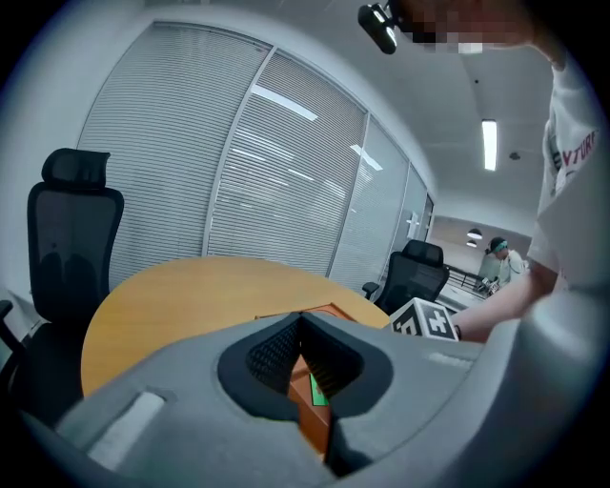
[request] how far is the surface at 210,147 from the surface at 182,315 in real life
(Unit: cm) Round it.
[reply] 89 cm
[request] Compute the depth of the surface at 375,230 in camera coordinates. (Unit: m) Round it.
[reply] 1.64 m
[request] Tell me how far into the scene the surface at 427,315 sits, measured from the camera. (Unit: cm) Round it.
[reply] 14 cm
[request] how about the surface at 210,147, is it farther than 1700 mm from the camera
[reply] no
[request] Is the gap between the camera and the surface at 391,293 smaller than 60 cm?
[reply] no
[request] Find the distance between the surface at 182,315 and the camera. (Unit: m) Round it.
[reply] 0.28 m
